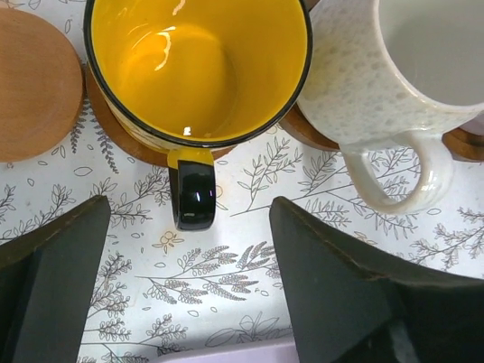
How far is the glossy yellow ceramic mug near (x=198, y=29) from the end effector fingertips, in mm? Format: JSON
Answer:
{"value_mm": 112}
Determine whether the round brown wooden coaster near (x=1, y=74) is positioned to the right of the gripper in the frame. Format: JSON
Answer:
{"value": false}
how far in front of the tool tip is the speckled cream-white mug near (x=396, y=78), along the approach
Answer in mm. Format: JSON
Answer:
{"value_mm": 36}
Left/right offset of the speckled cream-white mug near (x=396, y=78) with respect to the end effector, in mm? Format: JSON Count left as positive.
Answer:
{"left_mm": -86}
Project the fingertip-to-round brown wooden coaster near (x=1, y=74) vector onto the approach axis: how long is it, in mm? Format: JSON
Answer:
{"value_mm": 85}
